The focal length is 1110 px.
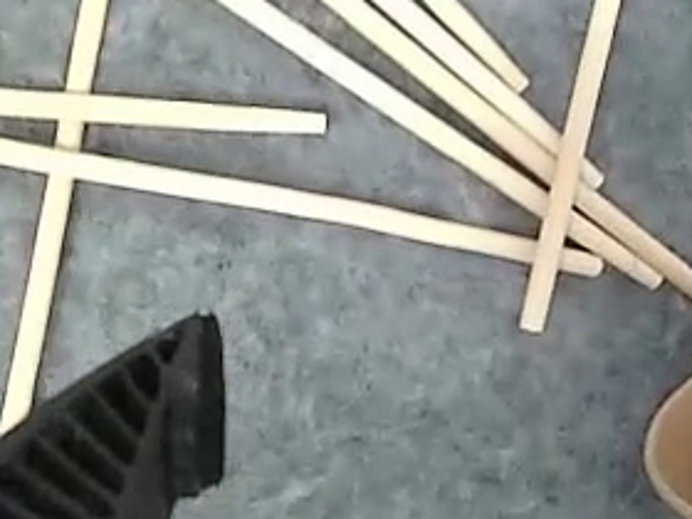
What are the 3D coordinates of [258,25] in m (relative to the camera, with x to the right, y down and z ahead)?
(-0.019, -0.052, 0.243)

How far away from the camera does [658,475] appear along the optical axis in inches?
10.19

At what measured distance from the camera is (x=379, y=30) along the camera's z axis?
9.70 inches

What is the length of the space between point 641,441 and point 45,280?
0.15m

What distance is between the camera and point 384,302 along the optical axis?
26.1 centimetres

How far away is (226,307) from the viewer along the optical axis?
25.4 centimetres

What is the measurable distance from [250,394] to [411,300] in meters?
0.04

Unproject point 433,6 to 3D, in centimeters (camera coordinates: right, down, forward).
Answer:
(2.0, -5.8, 25.1)

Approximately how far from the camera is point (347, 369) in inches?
10.29

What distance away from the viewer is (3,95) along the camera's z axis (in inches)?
9.21

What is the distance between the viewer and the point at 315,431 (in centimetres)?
26.2

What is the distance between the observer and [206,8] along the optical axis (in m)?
0.24

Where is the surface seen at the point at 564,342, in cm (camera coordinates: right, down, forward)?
(5.2, 2.0, 27.1)

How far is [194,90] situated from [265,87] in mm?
16

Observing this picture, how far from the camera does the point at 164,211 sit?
249 mm

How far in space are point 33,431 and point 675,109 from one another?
0.20 metres

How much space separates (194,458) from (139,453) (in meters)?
0.01
